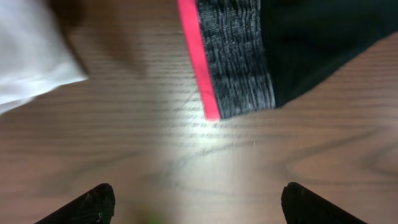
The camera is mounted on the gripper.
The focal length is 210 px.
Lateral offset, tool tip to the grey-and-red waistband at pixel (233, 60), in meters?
0.023 meters to the right

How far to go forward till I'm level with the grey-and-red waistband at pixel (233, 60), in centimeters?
about 6.6 centimeters

